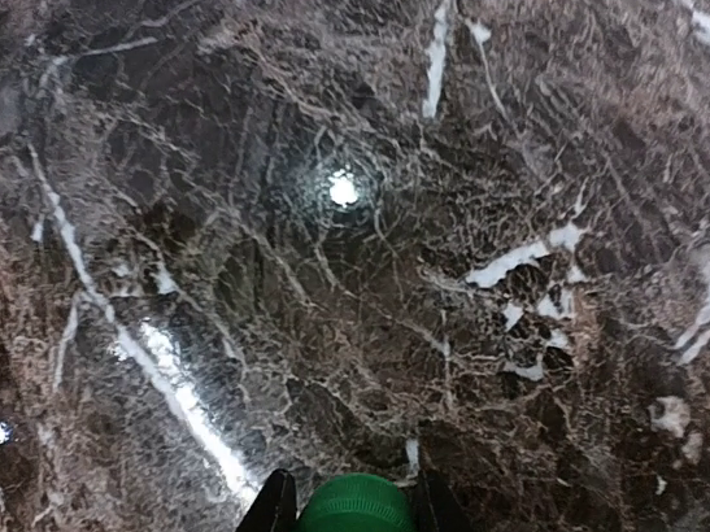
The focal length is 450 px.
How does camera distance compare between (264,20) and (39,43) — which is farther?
(39,43)

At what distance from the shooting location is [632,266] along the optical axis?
11.9 cm

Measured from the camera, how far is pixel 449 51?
5.54 inches

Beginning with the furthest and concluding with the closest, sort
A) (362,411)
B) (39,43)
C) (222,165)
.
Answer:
(39,43) > (222,165) > (362,411)

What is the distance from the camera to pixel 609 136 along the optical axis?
12.8cm

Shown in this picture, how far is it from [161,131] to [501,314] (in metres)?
0.13

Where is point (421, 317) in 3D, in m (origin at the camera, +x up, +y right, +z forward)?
(-0.015, 0.019, 0.125)

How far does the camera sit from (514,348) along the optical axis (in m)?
0.12

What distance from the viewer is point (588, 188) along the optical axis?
125mm

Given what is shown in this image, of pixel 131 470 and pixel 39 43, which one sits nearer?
pixel 131 470

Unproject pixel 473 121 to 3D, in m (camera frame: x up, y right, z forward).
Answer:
(0.046, 0.038, 0.135)

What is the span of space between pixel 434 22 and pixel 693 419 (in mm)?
162

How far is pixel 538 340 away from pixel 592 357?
0.060 ft

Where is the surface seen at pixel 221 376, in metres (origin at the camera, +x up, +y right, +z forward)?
(-0.034, -0.041, 0.130)

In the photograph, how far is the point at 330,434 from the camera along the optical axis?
122 mm

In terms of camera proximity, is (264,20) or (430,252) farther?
(264,20)

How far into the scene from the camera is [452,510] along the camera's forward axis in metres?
0.07

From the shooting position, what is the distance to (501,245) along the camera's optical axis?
12.6cm

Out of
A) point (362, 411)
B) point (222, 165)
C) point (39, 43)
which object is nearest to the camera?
point (362, 411)

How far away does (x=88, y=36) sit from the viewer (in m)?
0.17

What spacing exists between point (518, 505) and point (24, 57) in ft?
0.98

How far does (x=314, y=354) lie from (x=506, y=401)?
57 millimetres

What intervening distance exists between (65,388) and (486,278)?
0.15 m
